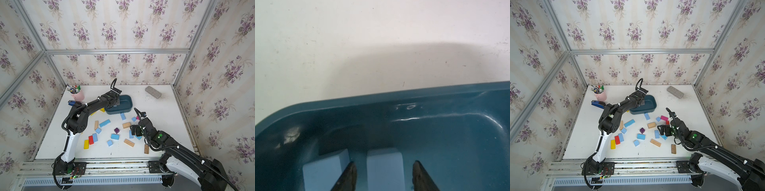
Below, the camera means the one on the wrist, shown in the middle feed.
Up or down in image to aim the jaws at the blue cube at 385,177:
Down.
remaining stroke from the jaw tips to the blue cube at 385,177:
0.5 centimeters.
